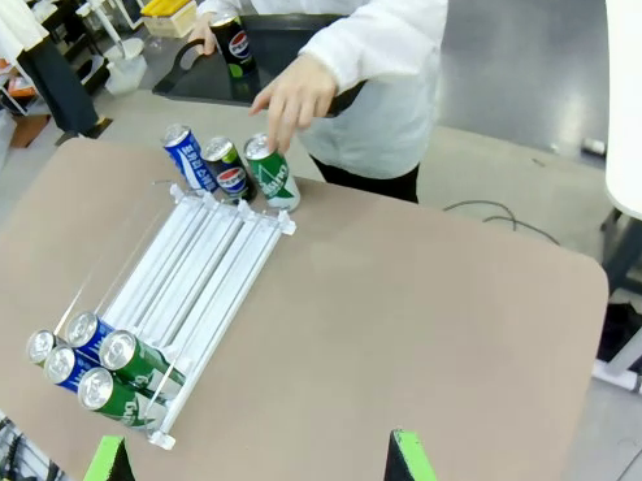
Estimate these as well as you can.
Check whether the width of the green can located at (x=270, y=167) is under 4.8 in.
Yes.
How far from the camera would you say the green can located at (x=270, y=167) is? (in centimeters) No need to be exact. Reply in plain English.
From the lens, the green can located at (x=270, y=167) is about 65 cm away.
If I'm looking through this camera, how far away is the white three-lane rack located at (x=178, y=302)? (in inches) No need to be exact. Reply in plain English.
The distance from the camera to the white three-lane rack located at (x=178, y=302) is 28 in.
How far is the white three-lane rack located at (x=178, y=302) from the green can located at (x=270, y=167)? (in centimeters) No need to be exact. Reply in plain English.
The green can located at (x=270, y=167) lies at a distance from the white three-lane rack located at (x=178, y=302) of about 25 cm.
